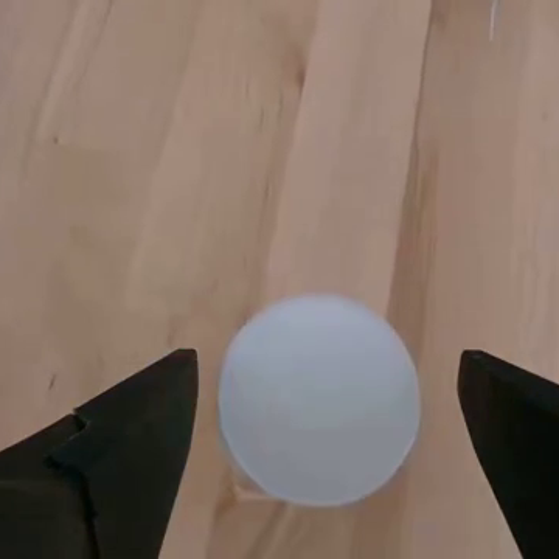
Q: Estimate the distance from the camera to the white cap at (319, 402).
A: It's about 4.3 in away.
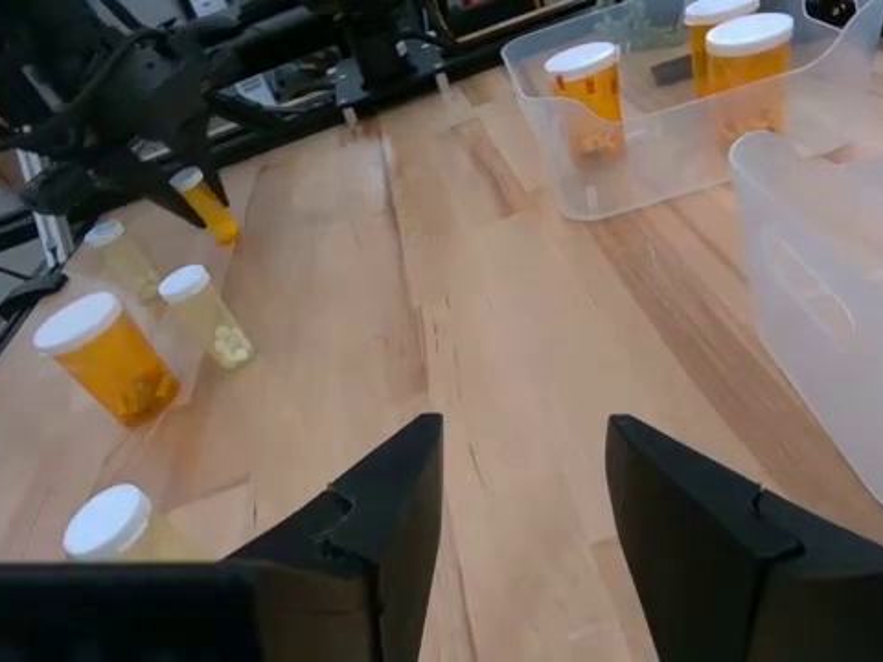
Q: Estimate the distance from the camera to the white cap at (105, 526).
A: It's about 7.6 in away.
